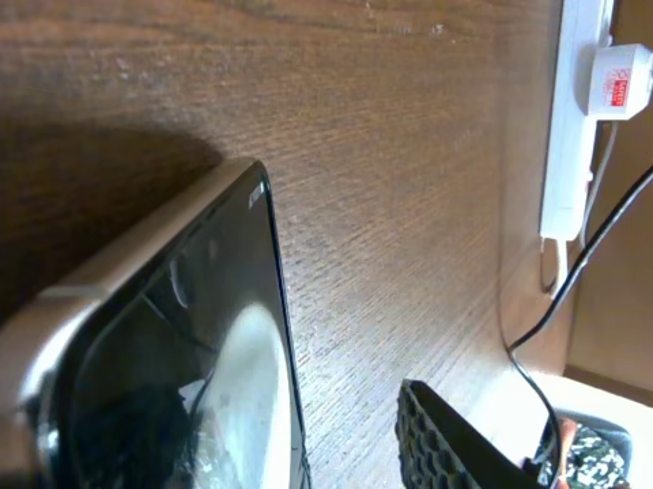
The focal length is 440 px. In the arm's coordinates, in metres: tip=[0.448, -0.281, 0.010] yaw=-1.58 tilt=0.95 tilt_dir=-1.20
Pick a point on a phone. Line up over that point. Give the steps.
Phone: pixel (129, 393)
Going straight down, the gripper lands at: (282, 388)
Offset right in the image ~ -0.042 m
Offset up in the image ~ 0.020 m
Image right, in the arm's axes = (cos(yaw), sin(yaw)) = (cos(-1.58), sin(-1.58)) = (-0.009, -1.000)
Image up, in the arm's axes = (-sin(yaw), cos(yaw)) = (1.000, -0.009)
Move = offset right * image right + offset up * image up = -0.042 * (-0.009, -1.000) + 0.020 * (1.000, -0.009) = (0.020, 0.042) m
Goal = tip + move = (0.448, -0.281) + (0.020, 0.042) = (0.468, -0.239) m
Length of the move = sqrt(0.020**2 + 0.042**2) = 0.047 m
Lined up before the move (within 0.02 m)? 0.047 >= 0.02, so no
